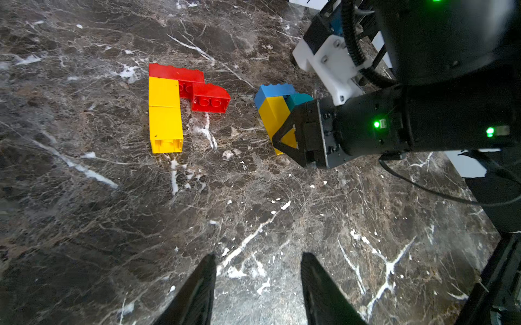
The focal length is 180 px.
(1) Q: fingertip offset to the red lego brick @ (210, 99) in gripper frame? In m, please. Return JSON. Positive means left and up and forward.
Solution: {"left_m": 0.060, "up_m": 0.043, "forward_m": 0.188}
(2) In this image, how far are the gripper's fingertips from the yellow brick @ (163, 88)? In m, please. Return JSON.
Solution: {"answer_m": 0.201}
